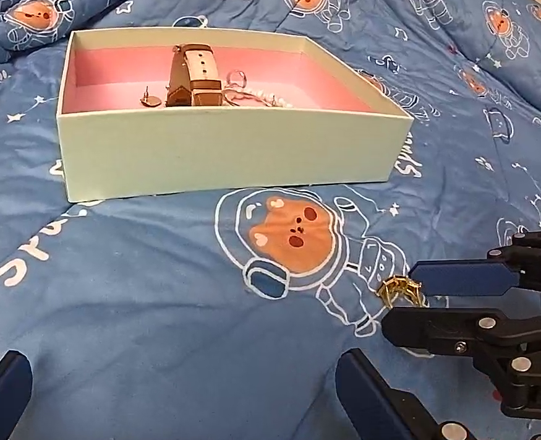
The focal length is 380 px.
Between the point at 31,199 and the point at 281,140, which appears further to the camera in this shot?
the point at 281,140

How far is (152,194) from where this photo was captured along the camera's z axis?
18.5 centimetres

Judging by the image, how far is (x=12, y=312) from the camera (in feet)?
0.37

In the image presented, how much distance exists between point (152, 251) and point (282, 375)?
0.07 m

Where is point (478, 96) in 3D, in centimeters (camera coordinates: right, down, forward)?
(32.4, -18.4, 49.1)

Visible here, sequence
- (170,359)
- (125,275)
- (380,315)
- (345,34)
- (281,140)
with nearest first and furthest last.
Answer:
(170,359)
(125,275)
(380,315)
(281,140)
(345,34)

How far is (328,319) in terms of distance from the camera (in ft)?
0.51

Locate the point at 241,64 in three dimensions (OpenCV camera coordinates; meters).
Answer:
(-0.020, -0.133, 0.309)

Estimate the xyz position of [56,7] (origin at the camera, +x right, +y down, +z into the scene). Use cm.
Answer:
(-19.9, -22.1, 29.4)

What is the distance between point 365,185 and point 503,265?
10.7 cm

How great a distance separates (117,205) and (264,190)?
0.08 meters

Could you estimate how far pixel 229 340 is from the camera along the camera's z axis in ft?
0.44

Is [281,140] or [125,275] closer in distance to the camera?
[125,275]

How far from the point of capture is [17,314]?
0.374ft

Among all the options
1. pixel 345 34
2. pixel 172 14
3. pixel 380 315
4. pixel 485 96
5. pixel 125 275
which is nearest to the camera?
pixel 125 275

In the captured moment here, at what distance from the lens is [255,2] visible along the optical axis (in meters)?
0.42

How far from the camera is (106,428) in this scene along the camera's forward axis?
0.10 m

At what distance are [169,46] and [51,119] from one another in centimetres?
11.3

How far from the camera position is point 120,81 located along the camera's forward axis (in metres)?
0.28

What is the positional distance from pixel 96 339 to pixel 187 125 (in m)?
0.10

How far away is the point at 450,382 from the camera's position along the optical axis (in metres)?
0.14

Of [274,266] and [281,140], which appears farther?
[281,140]

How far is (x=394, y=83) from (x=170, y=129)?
338 millimetres
